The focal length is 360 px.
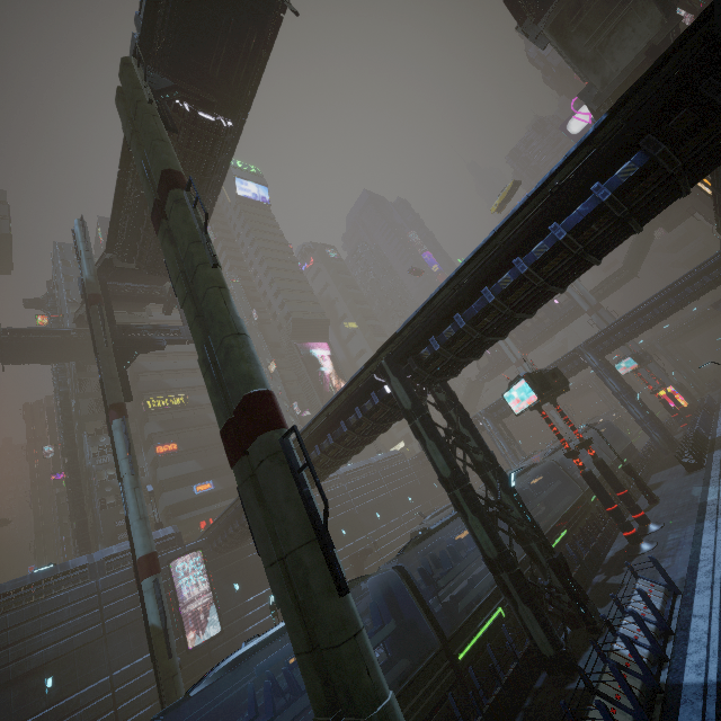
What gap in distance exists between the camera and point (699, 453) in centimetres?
2608

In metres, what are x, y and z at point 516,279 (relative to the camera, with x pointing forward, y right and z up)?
(11.65, 5.04, 2.60)

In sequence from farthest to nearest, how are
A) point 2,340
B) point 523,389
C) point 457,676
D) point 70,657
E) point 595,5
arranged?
point 2,340, point 70,657, point 595,5, point 523,389, point 457,676

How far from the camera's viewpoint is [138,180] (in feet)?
70.7

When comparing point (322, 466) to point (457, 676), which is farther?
point (322, 466)

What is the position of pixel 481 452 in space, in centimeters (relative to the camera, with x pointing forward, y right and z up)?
(1541, 518, -392)

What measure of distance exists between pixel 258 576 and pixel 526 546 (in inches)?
1053

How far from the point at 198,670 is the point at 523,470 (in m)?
27.4

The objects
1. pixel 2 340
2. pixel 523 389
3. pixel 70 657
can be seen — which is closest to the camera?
pixel 523 389

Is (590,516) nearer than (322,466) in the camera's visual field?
No

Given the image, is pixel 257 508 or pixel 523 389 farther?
pixel 523 389

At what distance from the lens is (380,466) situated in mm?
48312

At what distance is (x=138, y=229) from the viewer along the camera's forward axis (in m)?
24.0

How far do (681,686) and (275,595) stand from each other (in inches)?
389

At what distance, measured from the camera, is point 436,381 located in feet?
50.2

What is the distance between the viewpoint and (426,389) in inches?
612

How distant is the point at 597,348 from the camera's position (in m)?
35.6

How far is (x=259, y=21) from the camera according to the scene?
59.0 feet

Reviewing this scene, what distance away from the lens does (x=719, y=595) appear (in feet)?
36.0

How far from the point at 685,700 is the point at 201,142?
28387mm

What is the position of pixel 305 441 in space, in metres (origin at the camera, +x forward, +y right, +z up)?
(19.77, -3.00, -4.42)

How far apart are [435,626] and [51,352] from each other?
4807 cm

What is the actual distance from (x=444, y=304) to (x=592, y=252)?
471 centimetres
